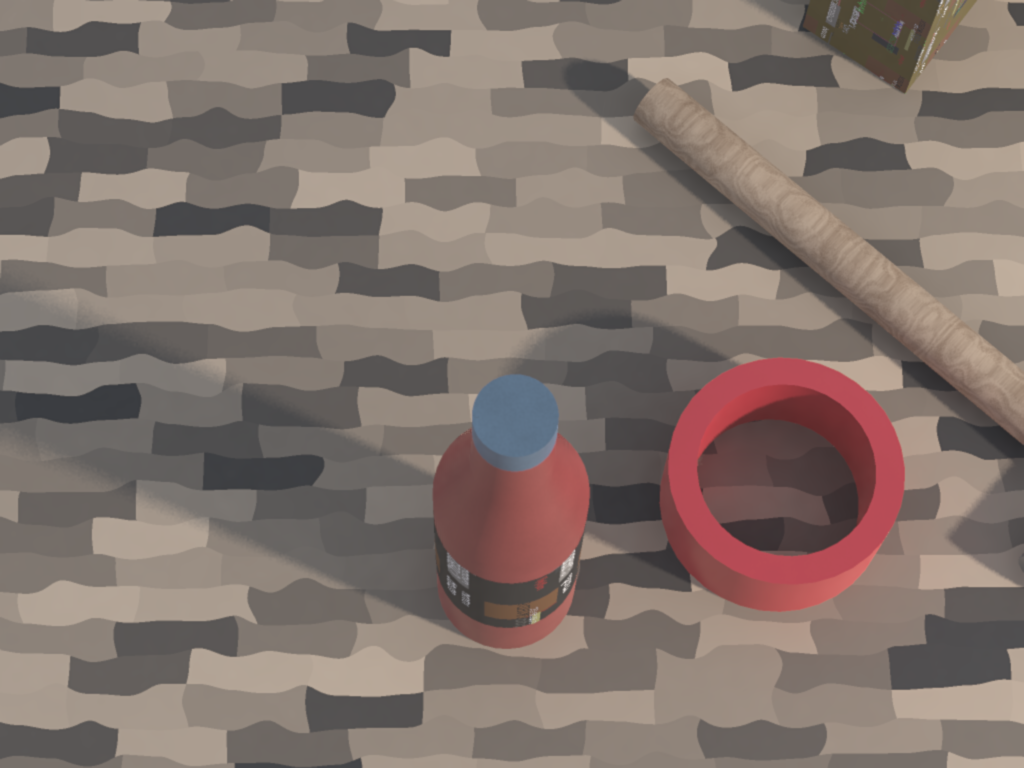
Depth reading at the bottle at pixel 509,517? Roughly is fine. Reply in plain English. 0.87m or so.
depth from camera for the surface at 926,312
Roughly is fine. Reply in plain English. Maybe 1.05m.
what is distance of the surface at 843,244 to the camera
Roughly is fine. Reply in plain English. I'd estimate 1.06m.
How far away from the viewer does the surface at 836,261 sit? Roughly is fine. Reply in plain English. It's roughly 1.06m from the lens.
